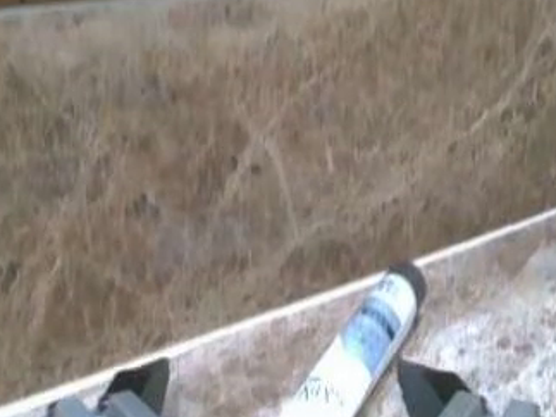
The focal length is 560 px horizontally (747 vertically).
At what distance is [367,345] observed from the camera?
242 millimetres

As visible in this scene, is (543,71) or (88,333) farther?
(543,71)

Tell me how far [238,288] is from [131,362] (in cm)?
5.4

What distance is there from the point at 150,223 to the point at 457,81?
17.0 centimetres

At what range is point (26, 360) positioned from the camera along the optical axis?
224 mm

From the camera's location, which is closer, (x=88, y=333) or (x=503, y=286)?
(x=88, y=333)

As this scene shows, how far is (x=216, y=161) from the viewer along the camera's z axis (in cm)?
24.4

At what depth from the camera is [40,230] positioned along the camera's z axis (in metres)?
0.216

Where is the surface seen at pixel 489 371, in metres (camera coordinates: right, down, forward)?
(0.093, 0.054, 0.251)

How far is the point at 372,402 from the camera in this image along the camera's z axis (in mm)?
233

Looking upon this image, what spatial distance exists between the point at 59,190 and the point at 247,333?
99 mm

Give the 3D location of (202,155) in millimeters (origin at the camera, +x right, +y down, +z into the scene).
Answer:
(-33, -17, 240)

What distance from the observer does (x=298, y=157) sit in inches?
10.39

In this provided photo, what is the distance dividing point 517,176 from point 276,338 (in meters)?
0.173

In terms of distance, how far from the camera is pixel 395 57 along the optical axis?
27.7 cm

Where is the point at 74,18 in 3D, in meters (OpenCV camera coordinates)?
(-0.075, -0.053, 0.205)

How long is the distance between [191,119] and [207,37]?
2.6 cm

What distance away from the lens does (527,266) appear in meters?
0.320

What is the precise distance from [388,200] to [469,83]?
66mm

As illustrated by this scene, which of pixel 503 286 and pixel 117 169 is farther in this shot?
pixel 503 286

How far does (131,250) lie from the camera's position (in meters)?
0.235
